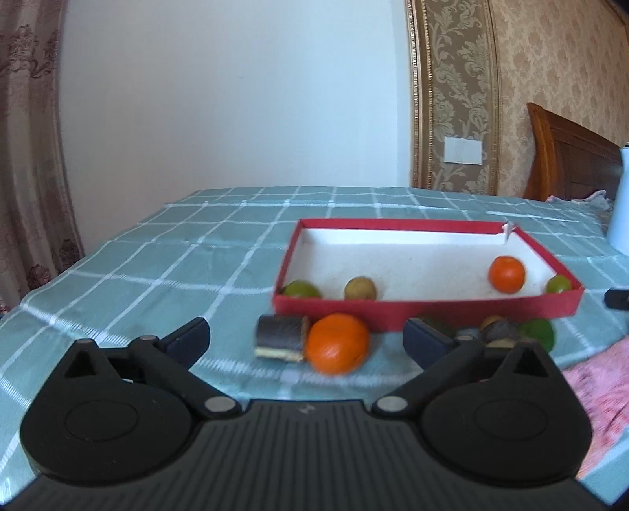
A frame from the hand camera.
Where in the image do you see a red tray, and how far from the camera (in millimetres)?
(428, 307), 202 mm

Compare the depth of the spot at (238, 268) and the brown fruit @ (360, 289); which is closer to the camera?
Closer: the brown fruit @ (360, 289)

For this image, determine the depth of the spot at (229, 214). I need it in millimetres.
The camera is 523 mm from the spot at (229, 214).

Could you estimate how far the dark cylinder is from the camera? I need it in millimetres.
The depth is 185 mm.

what's the real distance the spot at (516, 228) to the spot at (152, 305)
I need it in millimetres.
Best guess: 468 mm.

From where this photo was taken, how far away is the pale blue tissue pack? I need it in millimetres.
I don't see the pale blue tissue pack anywhere in the frame.

